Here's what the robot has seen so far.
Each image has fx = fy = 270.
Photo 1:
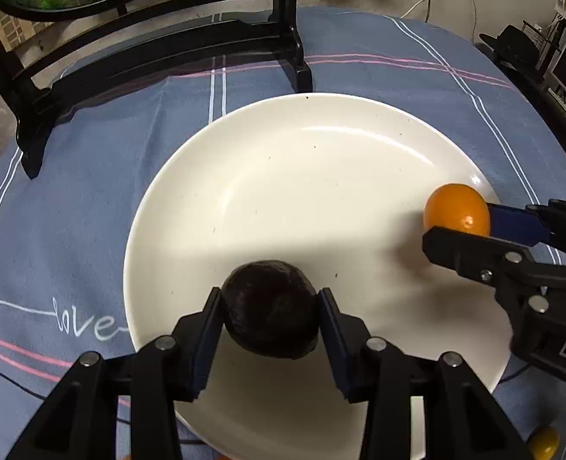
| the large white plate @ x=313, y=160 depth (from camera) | 7.4 inches |
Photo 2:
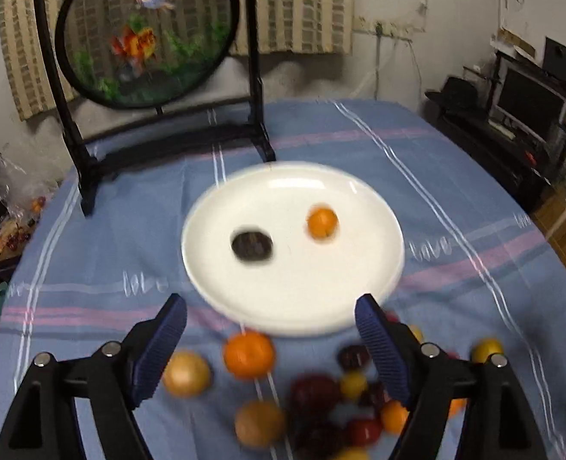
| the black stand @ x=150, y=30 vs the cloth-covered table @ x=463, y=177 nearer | the black stand |
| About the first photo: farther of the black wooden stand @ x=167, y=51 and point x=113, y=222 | the black wooden stand @ x=167, y=51 |
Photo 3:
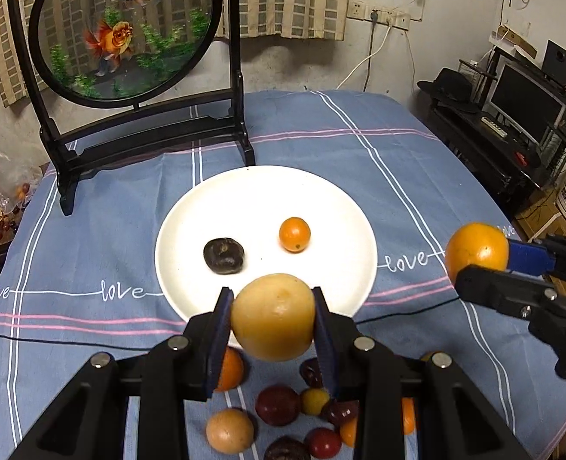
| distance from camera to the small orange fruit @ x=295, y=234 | 11.7 inches |
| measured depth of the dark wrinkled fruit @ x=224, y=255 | 11.2 inches |
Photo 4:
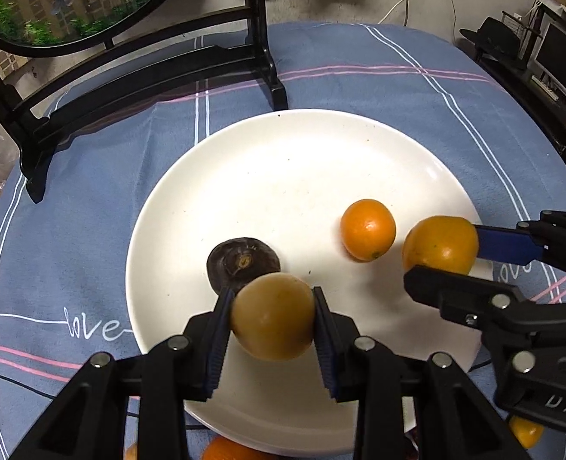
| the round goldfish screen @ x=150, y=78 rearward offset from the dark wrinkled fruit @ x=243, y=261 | 3.6 inches |
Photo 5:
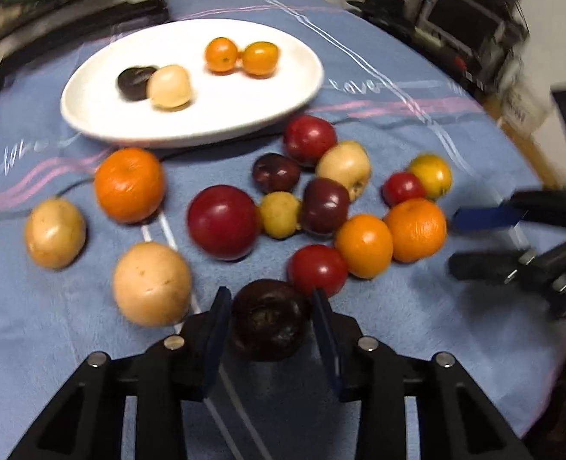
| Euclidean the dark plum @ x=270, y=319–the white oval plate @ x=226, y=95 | 7.7 inches |
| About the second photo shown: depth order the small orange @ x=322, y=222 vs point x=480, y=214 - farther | point x=480, y=214 |
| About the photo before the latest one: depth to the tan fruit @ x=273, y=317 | 3.7 inches |
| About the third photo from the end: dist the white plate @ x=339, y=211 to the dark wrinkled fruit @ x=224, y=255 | 6.3 inches |
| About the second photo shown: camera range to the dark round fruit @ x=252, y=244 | 11.2 inches |
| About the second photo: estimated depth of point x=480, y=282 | 10.4 inches |
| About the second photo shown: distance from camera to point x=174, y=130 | 21.1 inches |
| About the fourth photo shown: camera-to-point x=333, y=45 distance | 12.9 inches |
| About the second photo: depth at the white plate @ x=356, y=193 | 13.8 inches |
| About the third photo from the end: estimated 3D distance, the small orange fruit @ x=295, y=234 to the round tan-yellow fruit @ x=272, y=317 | 8.1 inches |
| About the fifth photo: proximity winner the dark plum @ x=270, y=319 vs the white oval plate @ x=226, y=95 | the dark plum |
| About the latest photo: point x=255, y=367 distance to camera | 4.8 inches |
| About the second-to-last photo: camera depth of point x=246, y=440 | 4.1 inches |
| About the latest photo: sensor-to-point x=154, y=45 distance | 9.3 inches |
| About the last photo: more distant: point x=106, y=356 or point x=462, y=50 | point x=462, y=50 |
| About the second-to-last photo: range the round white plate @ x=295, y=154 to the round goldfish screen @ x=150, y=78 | 8.2 inches |
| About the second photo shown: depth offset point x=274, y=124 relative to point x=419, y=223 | 8.0 inches |
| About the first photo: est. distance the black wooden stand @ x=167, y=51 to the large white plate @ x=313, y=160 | 8.2 inches |
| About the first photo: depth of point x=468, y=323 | 5.3 inches |
